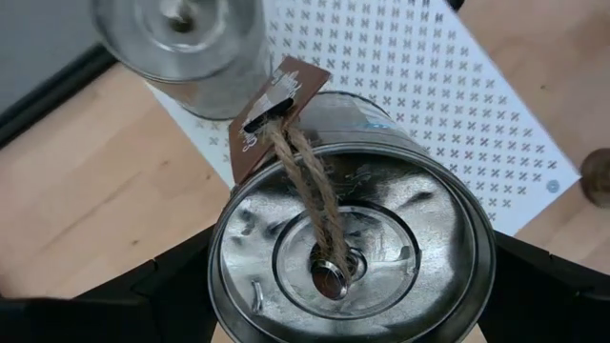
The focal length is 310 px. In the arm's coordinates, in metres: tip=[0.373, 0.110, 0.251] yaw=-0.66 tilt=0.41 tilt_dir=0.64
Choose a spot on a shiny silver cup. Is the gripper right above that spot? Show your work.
Shiny silver cup: at (353, 258)
Going straight down, the gripper lands at: (335, 228)
Gap right in the image: about -0.003 m
Gap up in the image: about -0.002 m
Image right, in the arm's axes = (cos(yaw), sin(yaw)) = (cos(-0.66), sin(-0.66)) = (0.790, -0.613)
Image up, in the arm's axes = (-sin(yaw), cos(yaw)) = (0.613, 0.790)
Move = gap right * image right + gap up * image up = -0.003 * (0.790, -0.613) + (-0.002) * (0.613, 0.790) = (-0.004, 0.000) m
Target = tip + move = (0.373, 0.110) + (-0.004, 0.000) = (0.369, 0.110) m
Distance to move = sqrt((-0.004)^2 + 0.000^2) = 0.004 m
Lined up (within 0.02 m)? 0.004 < 0.02, so yes
